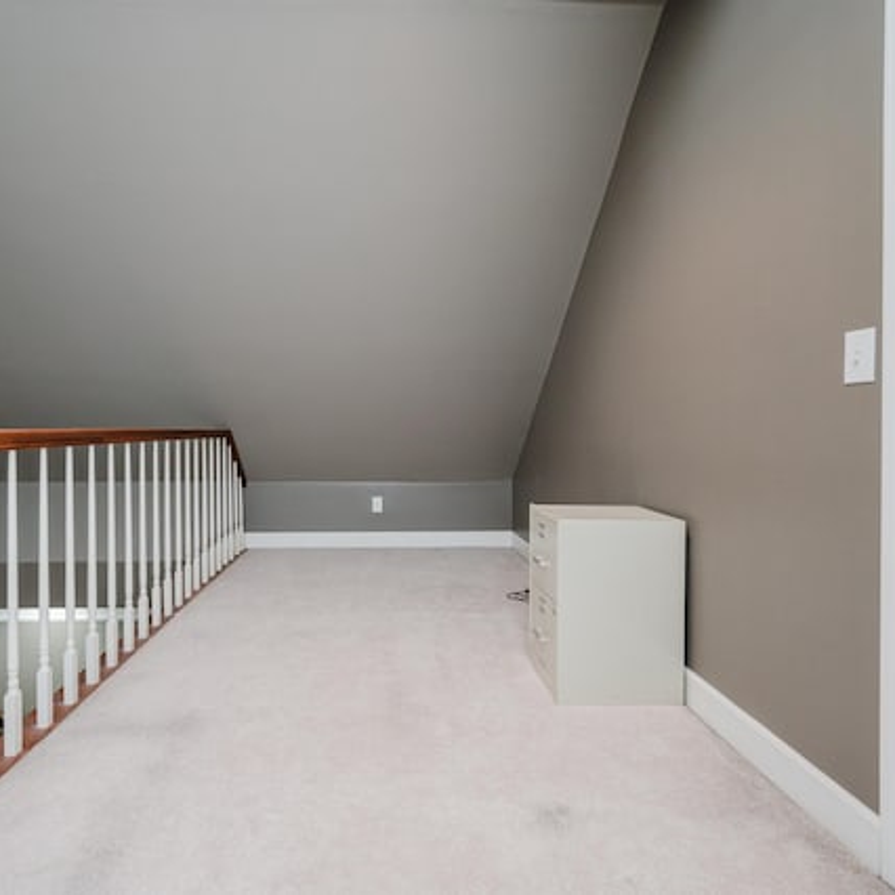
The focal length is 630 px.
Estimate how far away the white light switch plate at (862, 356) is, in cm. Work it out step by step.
Edges: (861, 328), (859, 384)
Physical size ≈ 11.0 cm
Size in the image = √((861 - 859)² + (384 - 328)²) = 56 px
Distance from the camera = focal length × physical size / size in the image = 630 × 11.0 / 56 = 123.8 cm
